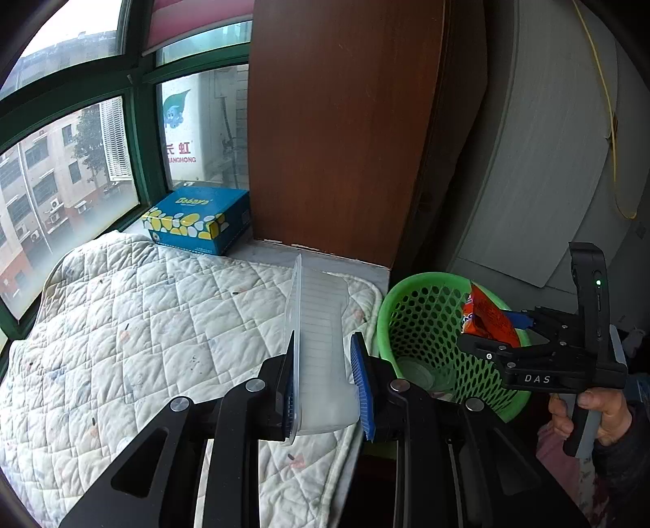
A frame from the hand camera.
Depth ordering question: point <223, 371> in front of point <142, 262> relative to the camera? Yes
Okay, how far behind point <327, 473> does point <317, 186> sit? Close to 20.1 cm.
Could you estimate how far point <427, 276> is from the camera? It's about 39.2 cm away.
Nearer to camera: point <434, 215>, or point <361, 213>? Closer: point <361, 213>
